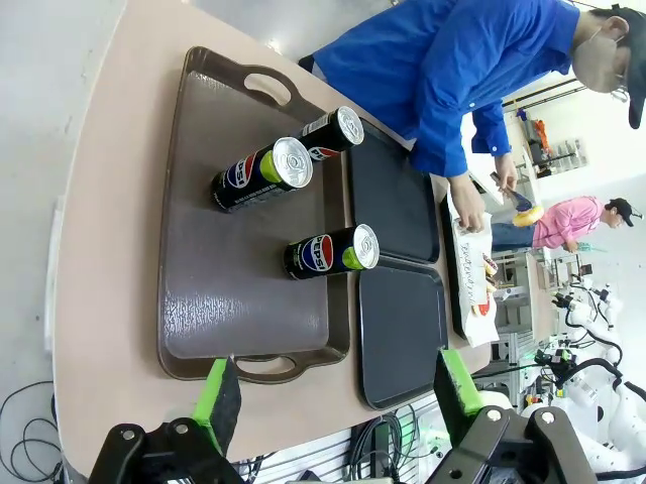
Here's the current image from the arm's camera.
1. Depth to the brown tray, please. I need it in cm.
39.9
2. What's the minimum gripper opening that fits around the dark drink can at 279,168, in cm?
4.7
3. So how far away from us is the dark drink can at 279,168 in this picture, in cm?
32.4
